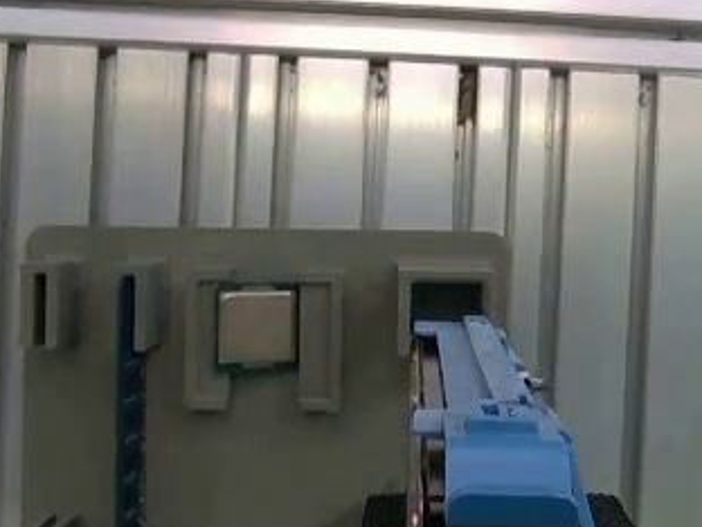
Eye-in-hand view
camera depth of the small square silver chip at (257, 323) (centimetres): 38.1
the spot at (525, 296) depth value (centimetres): 39.0
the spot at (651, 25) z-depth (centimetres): 38.2
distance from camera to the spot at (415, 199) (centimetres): 39.2
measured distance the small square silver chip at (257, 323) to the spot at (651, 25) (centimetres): 21.6
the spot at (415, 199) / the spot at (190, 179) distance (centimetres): 10.0
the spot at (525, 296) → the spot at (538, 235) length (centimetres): 2.7
